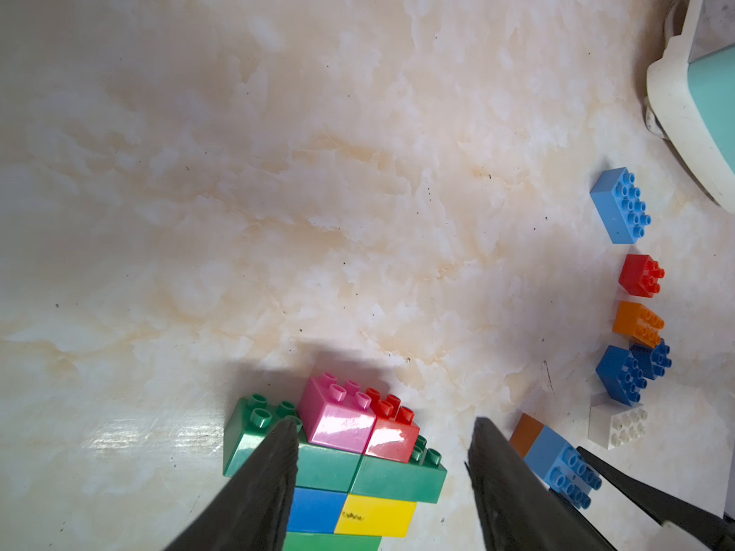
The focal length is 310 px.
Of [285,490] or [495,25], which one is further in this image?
[495,25]

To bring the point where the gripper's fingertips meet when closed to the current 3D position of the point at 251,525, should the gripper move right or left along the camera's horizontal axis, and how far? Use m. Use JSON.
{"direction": "left", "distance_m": 0.029}

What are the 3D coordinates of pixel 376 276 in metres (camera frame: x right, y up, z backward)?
(0.006, 0.000, -0.193)

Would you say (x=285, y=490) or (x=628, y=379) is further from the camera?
(x=628, y=379)

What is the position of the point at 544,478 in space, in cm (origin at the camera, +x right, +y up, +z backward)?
(12.6, -13.5, -21.8)

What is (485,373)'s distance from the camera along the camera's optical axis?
240 millimetres

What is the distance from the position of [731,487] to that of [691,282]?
430 millimetres

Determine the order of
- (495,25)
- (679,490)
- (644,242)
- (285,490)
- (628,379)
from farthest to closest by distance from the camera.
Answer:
(679,490), (644,242), (628,379), (495,25), (285,490)

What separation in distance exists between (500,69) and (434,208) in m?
0.12

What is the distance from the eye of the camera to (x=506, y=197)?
0.23 meters

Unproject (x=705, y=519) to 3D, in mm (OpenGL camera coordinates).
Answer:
(195, -132, -174)

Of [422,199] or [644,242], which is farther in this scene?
[644,242]

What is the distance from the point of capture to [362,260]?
18.8 cm

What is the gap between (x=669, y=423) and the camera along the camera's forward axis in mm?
386

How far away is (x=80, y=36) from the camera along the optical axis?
0.13m

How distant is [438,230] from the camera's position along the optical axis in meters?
0.21

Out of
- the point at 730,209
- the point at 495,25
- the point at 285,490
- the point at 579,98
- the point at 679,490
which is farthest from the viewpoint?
the point at 679,490

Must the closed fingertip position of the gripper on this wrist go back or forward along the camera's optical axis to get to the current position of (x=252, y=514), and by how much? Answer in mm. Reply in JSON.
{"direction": "back", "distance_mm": 28}

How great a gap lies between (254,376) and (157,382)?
0.140 ft

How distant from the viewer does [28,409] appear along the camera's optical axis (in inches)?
5.24

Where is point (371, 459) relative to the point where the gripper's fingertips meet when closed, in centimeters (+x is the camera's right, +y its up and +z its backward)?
(-0.1, -4.3, -6.9)

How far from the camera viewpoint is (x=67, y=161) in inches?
5.09

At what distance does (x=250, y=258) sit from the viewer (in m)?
0.16

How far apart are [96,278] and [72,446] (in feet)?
0.23

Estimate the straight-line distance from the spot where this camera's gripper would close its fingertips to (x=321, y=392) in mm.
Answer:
71

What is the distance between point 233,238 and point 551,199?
0.25m

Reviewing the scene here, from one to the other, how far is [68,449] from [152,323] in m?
0.06
